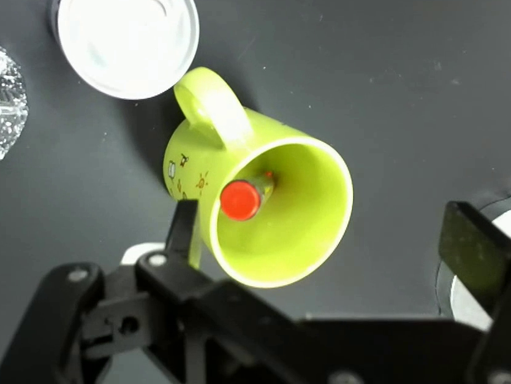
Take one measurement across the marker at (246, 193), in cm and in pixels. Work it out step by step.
Actual size ~ 1.7 cm
Endpoints: (243, 179), (253, 216)
Apparent size = sqrt((253 - 243)**2 + (216 - 179)**2) = 38 px
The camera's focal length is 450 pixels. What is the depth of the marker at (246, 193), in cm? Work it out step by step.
Depth = focal length * actual size / apparent size = 450 * 1.7 / 38 = 20.1 cm
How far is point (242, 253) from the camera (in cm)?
26.5
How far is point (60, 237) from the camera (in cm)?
28.8
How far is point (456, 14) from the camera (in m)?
0.366
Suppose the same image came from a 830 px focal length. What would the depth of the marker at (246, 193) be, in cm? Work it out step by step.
Depth = focal length * actual size / apparent size = 830 * 1.7 / 38 = 37.1 cm
